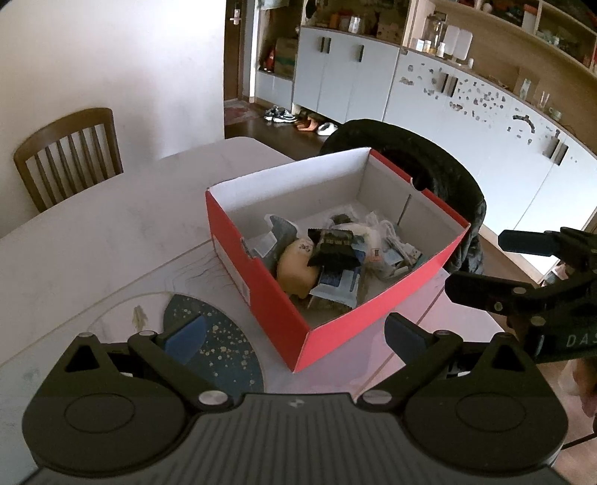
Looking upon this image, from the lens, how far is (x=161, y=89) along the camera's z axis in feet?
3.117

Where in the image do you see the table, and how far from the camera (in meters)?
(112, 228), 0.396 meters

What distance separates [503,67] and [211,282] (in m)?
2.127

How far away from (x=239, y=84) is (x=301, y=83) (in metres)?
0.932

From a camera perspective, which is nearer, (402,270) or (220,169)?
(402,270)

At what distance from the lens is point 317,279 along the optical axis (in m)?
0.307

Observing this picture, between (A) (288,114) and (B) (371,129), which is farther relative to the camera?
(A) (288,114)

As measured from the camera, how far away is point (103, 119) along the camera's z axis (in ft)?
2.586

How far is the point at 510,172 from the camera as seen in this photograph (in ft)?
4.363

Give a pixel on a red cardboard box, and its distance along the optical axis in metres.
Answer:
[258, 295], 0.282 metres

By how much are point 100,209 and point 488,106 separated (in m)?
1.910

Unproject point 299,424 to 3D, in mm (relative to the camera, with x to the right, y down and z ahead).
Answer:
(1, 37, 51)

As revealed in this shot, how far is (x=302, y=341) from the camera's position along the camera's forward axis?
0.731 feet

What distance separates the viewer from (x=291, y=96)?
244.7 cm

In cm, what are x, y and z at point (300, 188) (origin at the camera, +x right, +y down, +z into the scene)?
(0.6, -8.8, 40.3)

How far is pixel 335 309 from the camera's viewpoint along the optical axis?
339 mm

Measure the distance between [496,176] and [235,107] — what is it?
2.577 meters

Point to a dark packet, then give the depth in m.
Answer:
(334, 248), 0.293 m

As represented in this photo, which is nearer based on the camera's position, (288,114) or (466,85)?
(466,85)

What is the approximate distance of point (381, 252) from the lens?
1.180 ft
